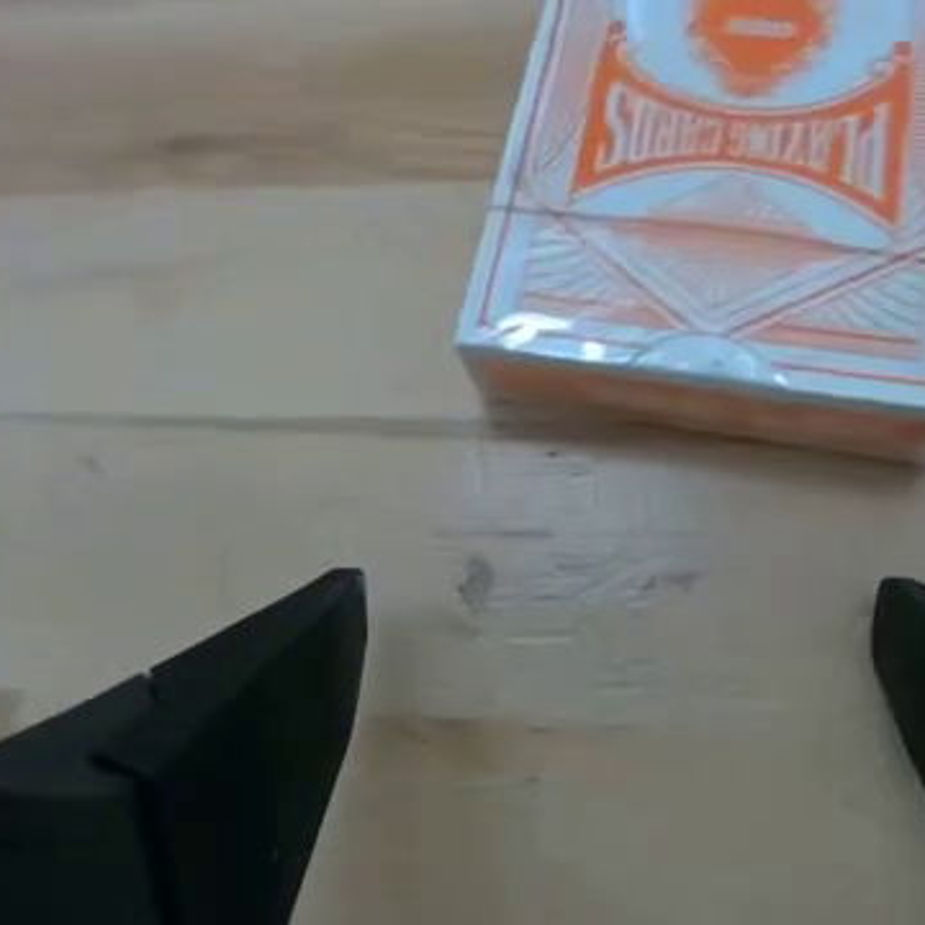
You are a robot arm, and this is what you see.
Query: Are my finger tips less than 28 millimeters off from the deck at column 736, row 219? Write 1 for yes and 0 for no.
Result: 0
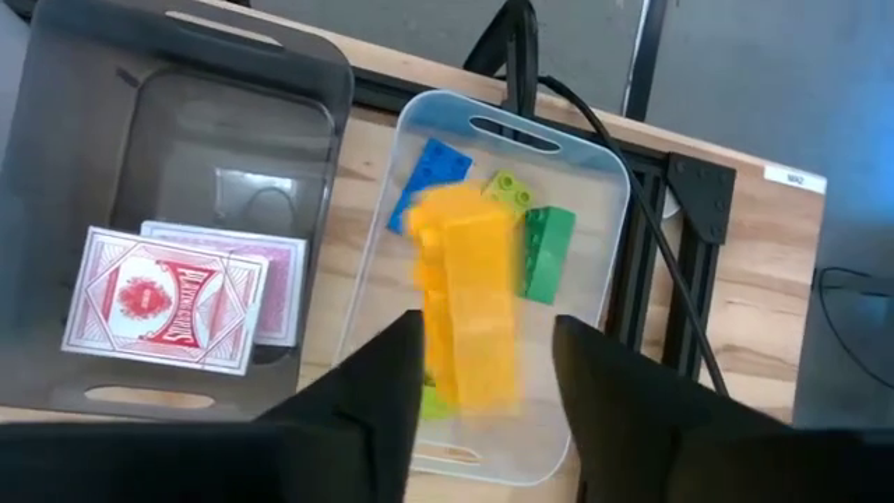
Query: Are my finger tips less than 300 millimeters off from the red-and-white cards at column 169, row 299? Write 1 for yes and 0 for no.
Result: 1
